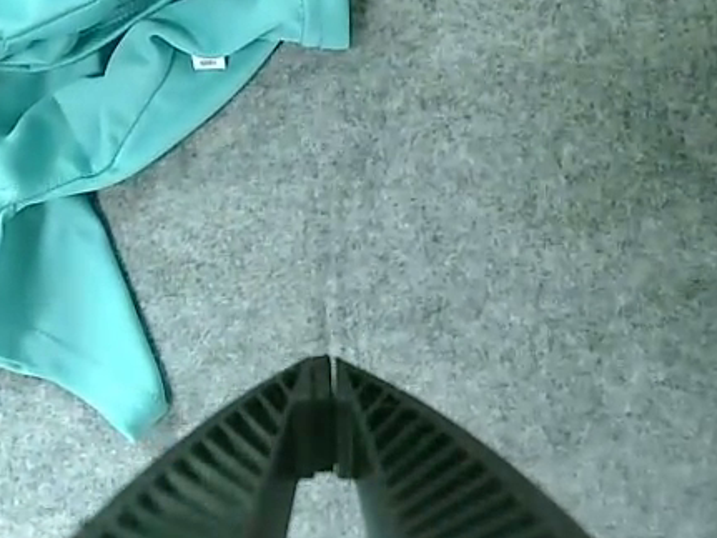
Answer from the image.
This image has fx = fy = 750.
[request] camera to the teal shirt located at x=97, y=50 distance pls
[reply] 23.5 centimetres.
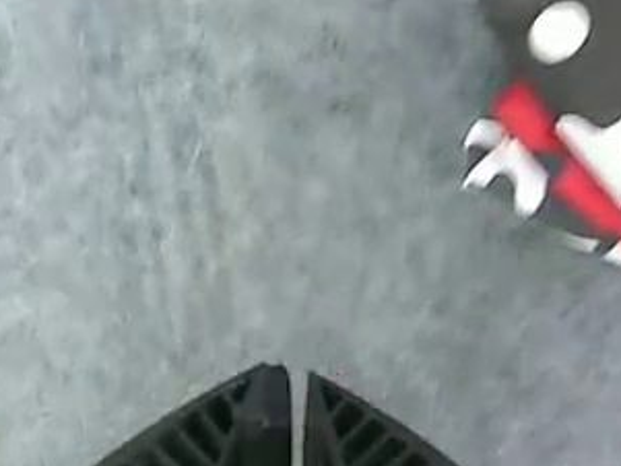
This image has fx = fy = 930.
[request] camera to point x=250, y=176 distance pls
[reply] 24.4 centimetres.
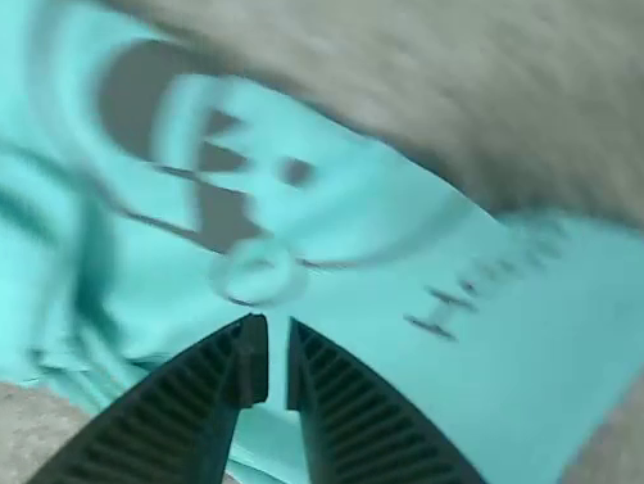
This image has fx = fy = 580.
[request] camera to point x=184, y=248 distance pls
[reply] 20.1 centimetres.
